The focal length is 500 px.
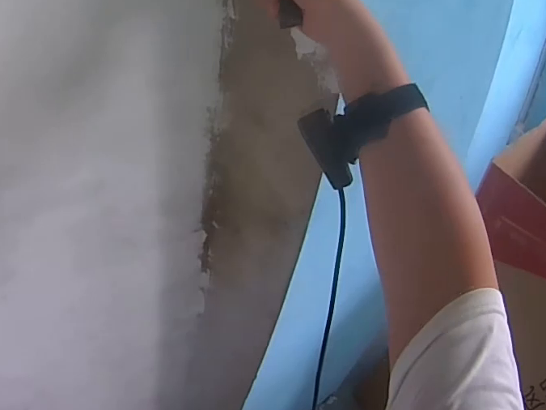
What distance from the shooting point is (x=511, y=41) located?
1.543 m

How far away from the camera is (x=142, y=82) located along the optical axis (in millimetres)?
604

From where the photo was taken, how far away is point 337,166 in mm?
426

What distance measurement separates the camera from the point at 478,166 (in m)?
1.985

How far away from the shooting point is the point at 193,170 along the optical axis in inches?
30.50

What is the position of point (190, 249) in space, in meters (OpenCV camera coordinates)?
(-0.148, 0.081, 0.909)

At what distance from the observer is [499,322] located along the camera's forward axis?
0.330 metres

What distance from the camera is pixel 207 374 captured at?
1.162 meters

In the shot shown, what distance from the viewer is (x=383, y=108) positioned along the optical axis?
0.380 metres

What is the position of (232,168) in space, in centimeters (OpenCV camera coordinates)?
(-6.0, -5.4, 73.9)

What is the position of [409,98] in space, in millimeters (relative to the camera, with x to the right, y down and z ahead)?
(112, -76, 382)

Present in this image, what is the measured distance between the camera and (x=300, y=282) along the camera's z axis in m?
0.779
